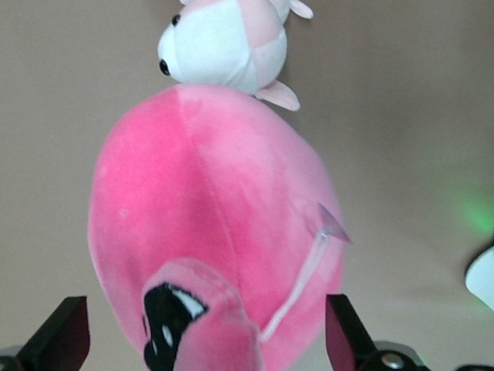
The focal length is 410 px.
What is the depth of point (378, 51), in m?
0.521
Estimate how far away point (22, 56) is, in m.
0.465
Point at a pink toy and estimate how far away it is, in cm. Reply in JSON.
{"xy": [216, 251], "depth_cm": 17.7}
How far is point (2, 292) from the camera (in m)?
0.630
